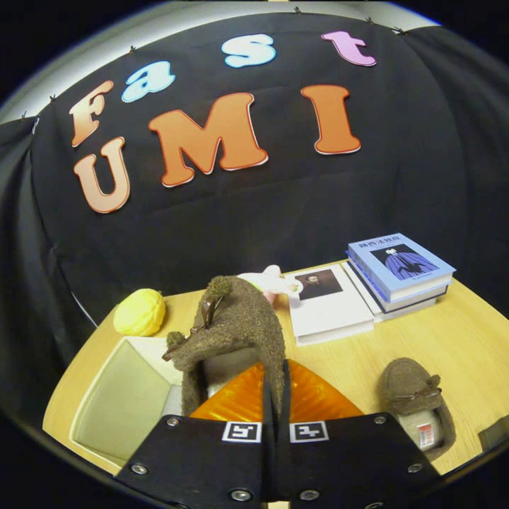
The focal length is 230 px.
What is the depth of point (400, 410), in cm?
20.1
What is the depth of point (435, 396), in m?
0.19
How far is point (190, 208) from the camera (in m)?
0.70
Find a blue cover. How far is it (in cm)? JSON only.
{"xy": [393, 259], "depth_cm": 47.0}
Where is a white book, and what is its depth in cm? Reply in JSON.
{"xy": [330, 309], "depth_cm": 46.1}
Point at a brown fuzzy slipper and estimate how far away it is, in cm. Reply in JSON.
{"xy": [411, 398], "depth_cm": 20.6}
